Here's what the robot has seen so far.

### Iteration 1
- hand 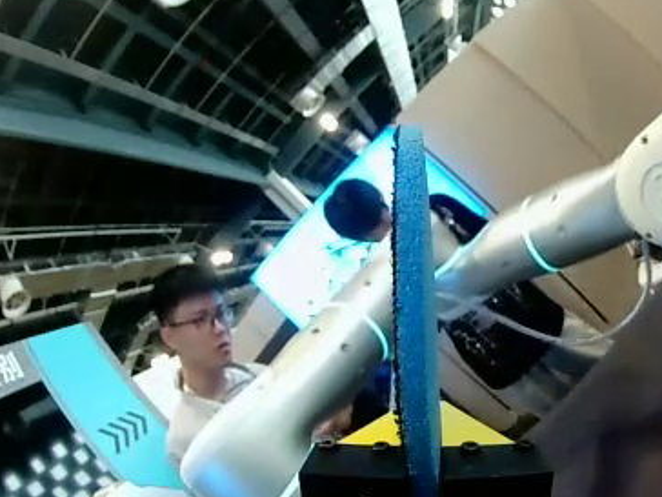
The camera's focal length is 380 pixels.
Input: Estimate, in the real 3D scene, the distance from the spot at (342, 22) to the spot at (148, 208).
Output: Roughly 4.69 metres.
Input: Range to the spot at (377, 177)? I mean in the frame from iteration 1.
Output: Roughly 1.81 metres.

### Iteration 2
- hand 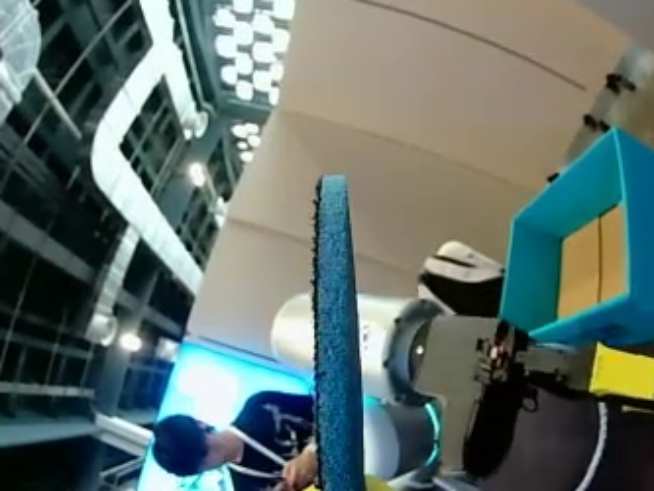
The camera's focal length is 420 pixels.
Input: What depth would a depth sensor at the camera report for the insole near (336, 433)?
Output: Roughly 0.08 metres.
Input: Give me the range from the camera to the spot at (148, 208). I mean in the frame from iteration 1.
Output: Roughly 6.55 metres.

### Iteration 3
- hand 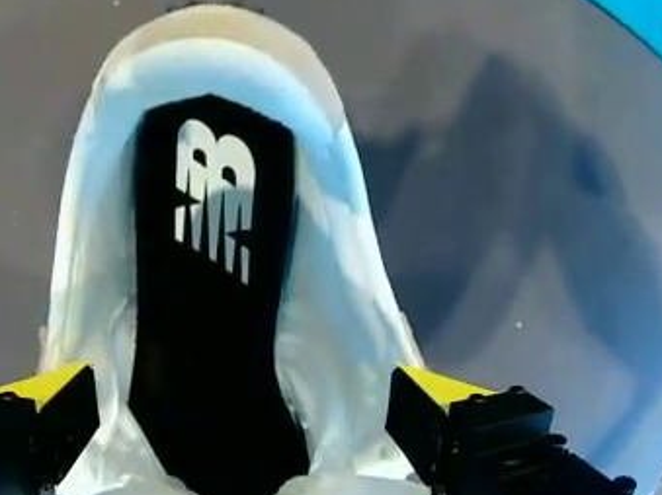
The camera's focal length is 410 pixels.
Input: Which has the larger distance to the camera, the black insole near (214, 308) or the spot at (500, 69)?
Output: The spot at (500, 69).
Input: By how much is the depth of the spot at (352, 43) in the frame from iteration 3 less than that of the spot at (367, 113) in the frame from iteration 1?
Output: 7.30 metres.
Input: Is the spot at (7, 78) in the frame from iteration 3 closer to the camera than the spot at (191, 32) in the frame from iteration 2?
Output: Yes.

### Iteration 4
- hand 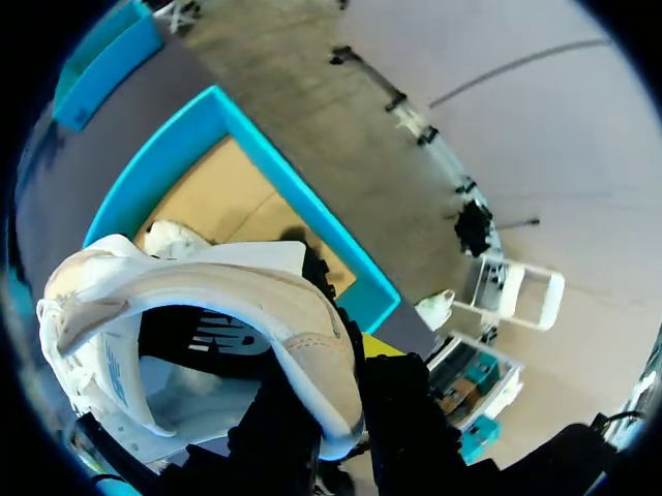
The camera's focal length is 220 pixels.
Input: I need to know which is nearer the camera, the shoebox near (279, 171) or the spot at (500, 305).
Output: The shoebox near (279, 171).
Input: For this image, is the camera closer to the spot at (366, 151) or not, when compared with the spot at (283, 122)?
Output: No.
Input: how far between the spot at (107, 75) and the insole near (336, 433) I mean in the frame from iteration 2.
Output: Roughly 6.05 metres.
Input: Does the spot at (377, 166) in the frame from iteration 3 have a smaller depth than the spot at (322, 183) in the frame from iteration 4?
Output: Yes.
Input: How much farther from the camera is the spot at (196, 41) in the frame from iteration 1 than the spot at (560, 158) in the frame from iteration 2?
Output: 2.57 metres.
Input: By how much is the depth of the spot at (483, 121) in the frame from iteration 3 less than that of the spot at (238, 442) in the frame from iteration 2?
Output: 0.95 metres.
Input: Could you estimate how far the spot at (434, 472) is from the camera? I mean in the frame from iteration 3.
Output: Roughly 0.08 metres.
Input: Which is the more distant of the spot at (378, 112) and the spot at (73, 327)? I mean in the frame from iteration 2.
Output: The spot at (73, 327).
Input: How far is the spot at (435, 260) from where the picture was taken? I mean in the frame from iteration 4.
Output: Roughly 1.43 metres.
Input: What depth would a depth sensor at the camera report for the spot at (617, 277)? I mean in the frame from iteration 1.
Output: Roughly 1.67 metres.
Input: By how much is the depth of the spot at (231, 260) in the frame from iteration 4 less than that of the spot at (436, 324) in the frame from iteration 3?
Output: 0.13 metres.
